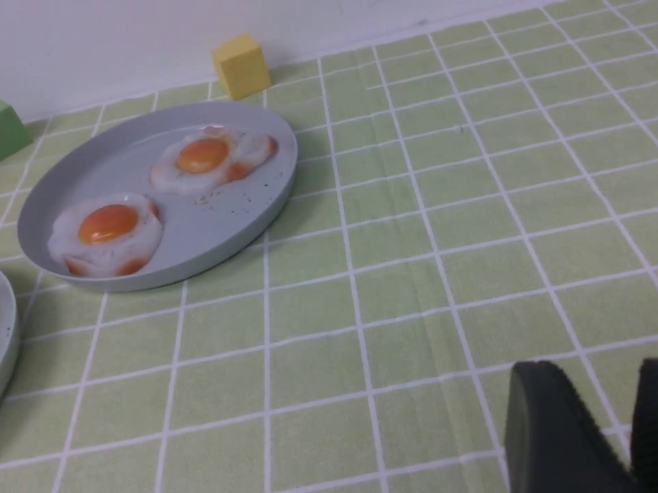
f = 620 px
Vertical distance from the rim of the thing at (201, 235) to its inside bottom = 1.7 centimeters
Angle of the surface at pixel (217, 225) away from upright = 89 deg
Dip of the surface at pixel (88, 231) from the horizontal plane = 12 deg
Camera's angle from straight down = 49 deg
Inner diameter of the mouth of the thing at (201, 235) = 17.8 centimeters
